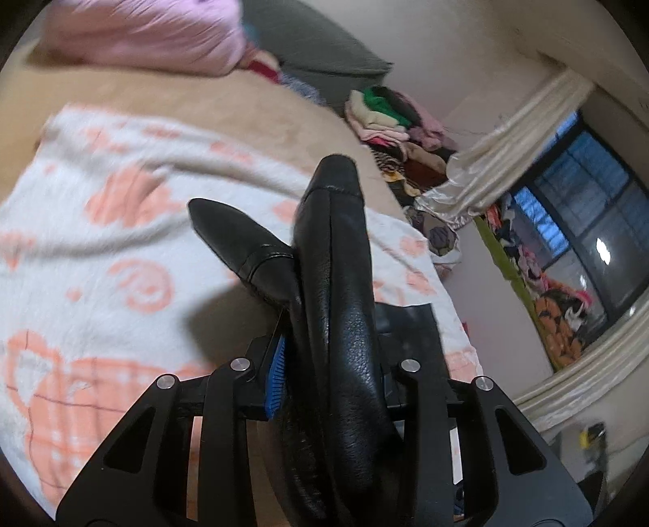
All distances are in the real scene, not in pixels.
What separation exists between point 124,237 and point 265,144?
464 mm

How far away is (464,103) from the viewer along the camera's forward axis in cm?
193.6

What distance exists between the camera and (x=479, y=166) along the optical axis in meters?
1.589

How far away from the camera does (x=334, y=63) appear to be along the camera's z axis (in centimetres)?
143.0

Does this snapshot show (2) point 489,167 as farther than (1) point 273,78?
Yes

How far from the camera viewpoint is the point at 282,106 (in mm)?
927

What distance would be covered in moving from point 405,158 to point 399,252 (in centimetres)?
121.7

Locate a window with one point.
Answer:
[580, 211]

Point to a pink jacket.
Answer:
[142, 36]

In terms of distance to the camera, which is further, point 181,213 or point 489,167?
point 489,167

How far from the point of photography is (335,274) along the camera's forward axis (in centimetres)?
8.3

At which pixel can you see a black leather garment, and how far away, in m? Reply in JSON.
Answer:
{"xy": [336, 283], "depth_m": 0.081}

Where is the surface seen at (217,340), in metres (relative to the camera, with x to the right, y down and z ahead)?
(-0.106, 0.082, 0.223)

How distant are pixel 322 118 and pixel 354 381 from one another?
1.443 m

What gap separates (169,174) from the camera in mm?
295

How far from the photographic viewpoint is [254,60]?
1063mm

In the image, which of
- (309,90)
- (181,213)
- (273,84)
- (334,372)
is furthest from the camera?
(309,90)

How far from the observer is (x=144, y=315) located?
0.599 feet

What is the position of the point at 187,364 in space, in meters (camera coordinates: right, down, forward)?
(-0.124, 0.096, 0.187)

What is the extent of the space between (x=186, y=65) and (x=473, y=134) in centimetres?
229.8

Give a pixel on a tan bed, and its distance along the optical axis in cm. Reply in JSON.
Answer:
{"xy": [182, 106], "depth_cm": 44.3}
